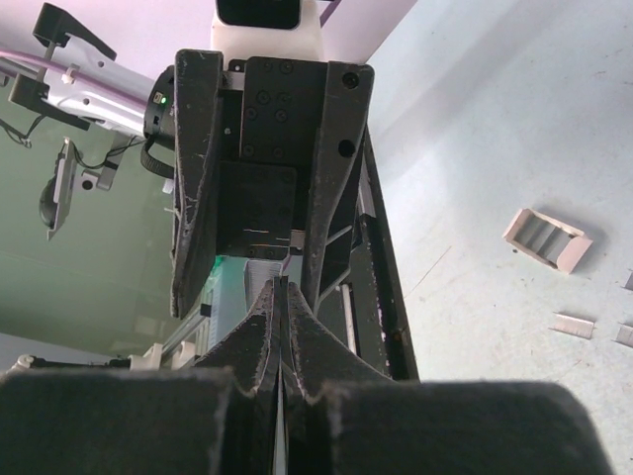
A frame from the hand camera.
The distance from the camera to point (281, 343) comes out to 3.5 inches.
The distance from the camera to point (228, 108) comes out to 8.2 inches.
The distance from the camera to point (228, 286) comes out to 35.6 inches.
The distance from the camera to point (366, 373) comes out to 3.0 inches.
